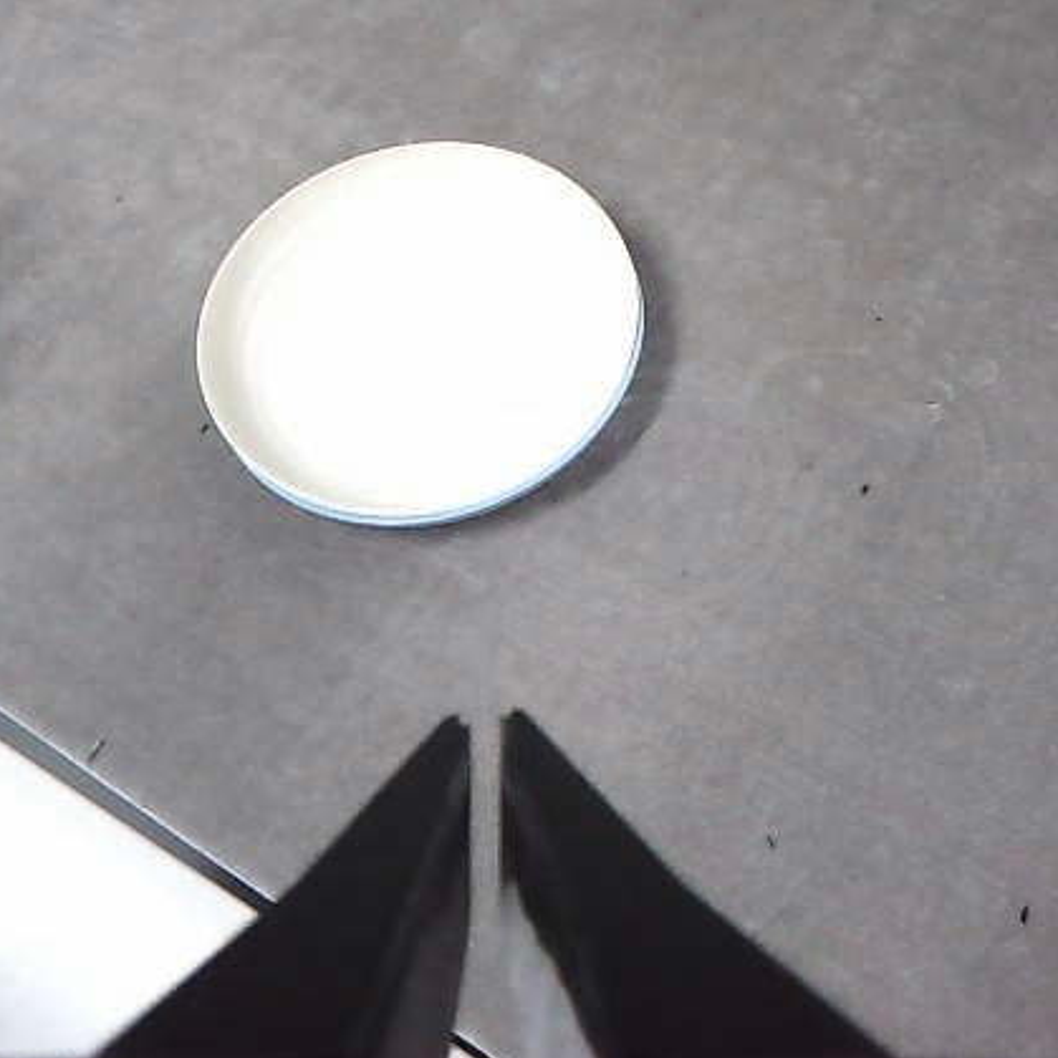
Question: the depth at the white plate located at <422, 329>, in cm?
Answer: 53.7

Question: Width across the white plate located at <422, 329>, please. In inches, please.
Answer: 7.8

